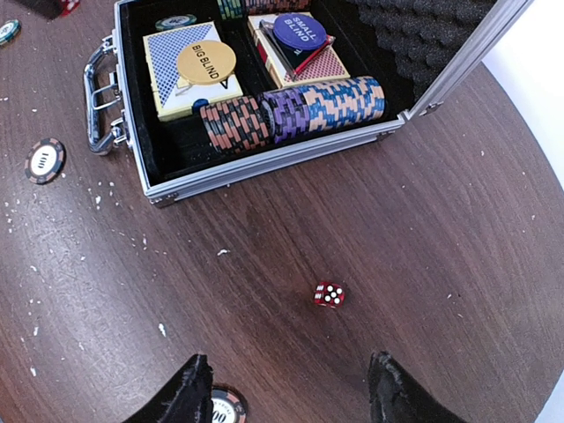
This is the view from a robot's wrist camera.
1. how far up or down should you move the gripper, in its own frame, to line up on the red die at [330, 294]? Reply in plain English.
The gripper should go 4.2 cm down.
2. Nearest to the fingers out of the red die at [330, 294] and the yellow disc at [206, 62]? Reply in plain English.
Looks like the red die.
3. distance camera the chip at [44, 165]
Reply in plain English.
Depth: 18.3 cm.
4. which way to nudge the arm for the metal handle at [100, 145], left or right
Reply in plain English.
The answer is left.
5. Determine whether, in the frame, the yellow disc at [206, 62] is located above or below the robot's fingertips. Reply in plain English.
In the frame, the yellow disc at [206, 62] is above the robot's fingertips.
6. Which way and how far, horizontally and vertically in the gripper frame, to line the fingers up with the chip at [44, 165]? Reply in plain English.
Move the gripper 19.5 cm left and 4.6 cm up.
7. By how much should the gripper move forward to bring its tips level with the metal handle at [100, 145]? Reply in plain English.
Roughly 12.3 cm.
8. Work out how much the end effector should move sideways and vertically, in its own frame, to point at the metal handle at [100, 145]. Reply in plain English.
It's 13.5 cm left and 5.5 cm up.
